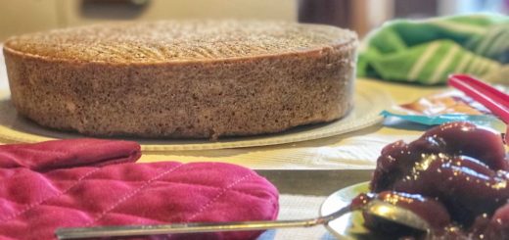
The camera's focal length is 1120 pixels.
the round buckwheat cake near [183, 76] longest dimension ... 24.5 centimetres
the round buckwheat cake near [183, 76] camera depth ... 77.6 centimetres
